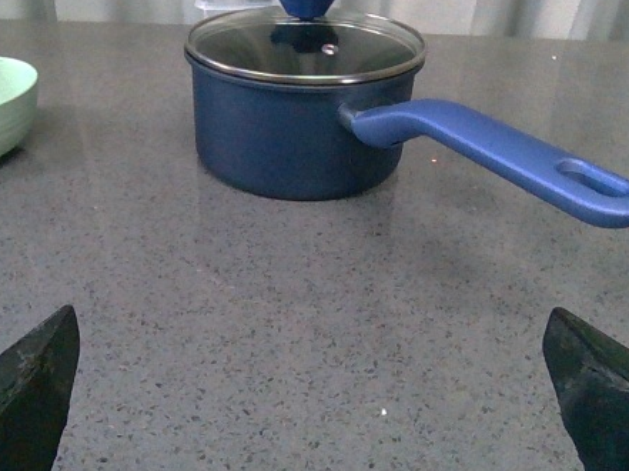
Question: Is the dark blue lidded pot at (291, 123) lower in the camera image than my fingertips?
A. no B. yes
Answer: A

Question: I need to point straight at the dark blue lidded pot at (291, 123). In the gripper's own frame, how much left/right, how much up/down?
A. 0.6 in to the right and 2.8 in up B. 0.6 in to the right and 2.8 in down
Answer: B

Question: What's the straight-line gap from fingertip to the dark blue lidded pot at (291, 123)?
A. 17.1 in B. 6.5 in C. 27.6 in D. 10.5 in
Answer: D

